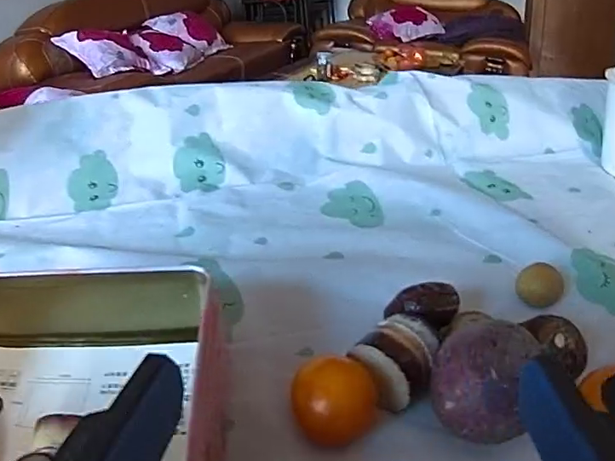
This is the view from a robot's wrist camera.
- If the orange fruit located at (332,388) had been mistakenly moved to exactly where the purple fruit located at (474,381) is, which way would it need to go back in the image, left or right?
= left
- After an up-down flip of the picture, where would the purple fruit located at (474,381) sit relative to the orange fruit located at (332,388): left or right?
= right
